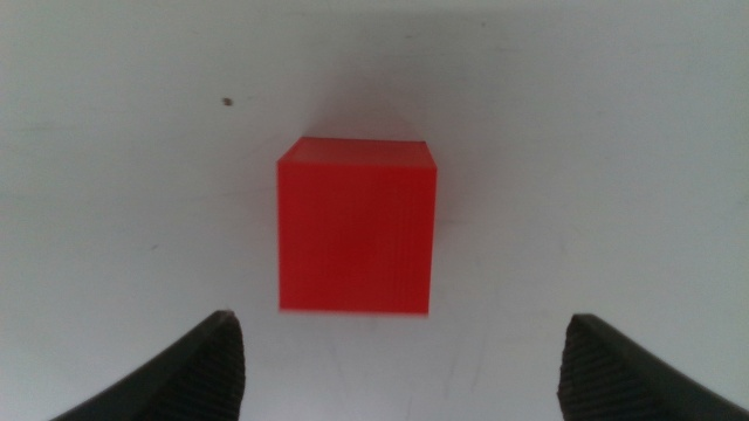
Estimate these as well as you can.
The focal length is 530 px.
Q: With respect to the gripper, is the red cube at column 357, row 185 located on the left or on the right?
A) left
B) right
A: A
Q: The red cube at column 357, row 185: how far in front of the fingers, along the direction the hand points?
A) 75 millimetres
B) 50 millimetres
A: B
